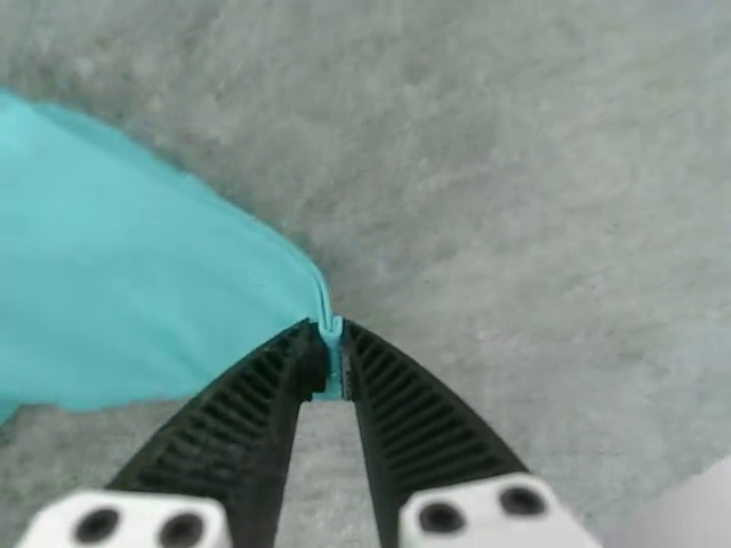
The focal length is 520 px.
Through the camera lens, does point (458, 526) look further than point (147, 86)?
No

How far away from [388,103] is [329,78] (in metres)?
0.021

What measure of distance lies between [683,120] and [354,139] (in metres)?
0.150

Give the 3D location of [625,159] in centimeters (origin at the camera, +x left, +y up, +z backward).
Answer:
(-10.8, 4.4, -21.1)

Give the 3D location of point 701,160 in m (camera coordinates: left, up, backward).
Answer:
(-0.150, 0.046, -0.228)

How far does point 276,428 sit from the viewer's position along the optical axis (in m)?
0.096

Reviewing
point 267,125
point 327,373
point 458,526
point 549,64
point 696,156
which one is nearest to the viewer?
point 458,526

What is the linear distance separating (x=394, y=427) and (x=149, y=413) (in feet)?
0.300

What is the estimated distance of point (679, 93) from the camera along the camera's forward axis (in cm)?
21.7

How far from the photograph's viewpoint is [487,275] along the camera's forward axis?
195 mm

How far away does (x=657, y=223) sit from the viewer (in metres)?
0.223

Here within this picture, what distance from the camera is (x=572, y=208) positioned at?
0.205 m

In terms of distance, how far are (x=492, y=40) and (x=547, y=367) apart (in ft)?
0.416

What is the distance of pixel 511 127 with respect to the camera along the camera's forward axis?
190mm

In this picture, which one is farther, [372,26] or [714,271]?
[714,271]

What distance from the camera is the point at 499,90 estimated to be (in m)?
0.186

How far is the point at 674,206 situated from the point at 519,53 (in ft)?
0.332

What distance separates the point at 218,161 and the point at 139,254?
0.116 ft

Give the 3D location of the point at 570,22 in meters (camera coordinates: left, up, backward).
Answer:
(-0.078, 0.090, -0.193)

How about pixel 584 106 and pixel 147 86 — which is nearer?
pixel 147 86

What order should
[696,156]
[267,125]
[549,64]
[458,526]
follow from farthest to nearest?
[696,156]
[549,64]
[267,125]
[458,526]

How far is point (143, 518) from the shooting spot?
0.237ft

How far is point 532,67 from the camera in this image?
0.189m
